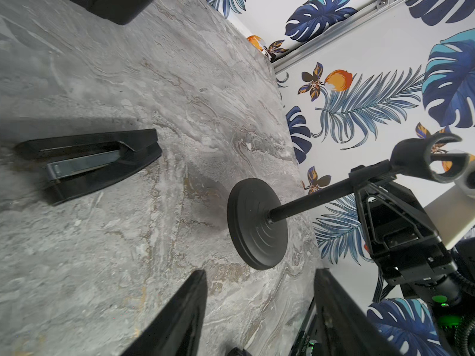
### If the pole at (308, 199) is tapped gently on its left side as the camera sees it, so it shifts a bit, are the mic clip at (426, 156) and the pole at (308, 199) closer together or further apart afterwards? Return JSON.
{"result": "closer together"}

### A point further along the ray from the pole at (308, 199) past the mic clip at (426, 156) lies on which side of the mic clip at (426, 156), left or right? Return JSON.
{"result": "right"}

